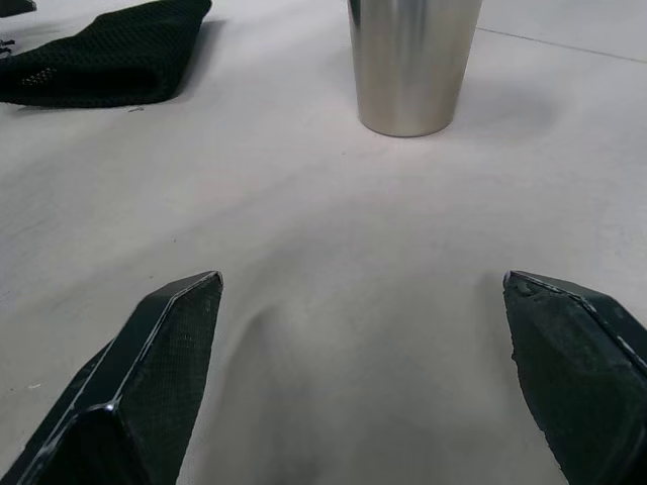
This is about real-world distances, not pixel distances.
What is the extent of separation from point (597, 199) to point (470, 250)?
55 mm

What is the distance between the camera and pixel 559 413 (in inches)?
2.78

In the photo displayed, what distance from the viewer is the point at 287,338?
0.11m

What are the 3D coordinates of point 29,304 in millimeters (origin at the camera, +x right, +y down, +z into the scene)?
(-93, 20, 127)

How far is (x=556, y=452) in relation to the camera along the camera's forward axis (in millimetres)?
72

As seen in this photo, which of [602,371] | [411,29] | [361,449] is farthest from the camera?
[411,29]

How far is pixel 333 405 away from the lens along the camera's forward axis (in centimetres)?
9.7

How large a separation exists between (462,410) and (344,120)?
0.457 ft

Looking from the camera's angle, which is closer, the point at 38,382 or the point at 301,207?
the point at 38,382

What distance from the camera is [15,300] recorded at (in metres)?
0.13

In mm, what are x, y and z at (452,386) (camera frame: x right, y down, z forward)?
(33, 36, 98)

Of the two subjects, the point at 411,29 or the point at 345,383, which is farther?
the point at 411,29

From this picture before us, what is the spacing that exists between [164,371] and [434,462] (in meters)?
0.06

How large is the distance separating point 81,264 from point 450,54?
0.517ft

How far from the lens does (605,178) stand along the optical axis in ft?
0.48

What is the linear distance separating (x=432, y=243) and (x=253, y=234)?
0.199 ft

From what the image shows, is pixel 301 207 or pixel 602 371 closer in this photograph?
pixel 602 371

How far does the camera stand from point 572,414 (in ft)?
0.22

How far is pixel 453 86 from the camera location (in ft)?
0.55

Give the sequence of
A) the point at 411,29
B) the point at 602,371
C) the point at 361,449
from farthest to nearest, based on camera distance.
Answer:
the point at 411,29 > the point at 361,449 > the point at 602,371

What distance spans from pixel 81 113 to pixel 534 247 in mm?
233

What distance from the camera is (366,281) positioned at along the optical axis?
0.400ft

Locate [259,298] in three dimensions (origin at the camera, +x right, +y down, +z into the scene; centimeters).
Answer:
(-1.8, 1.7, 12.2)
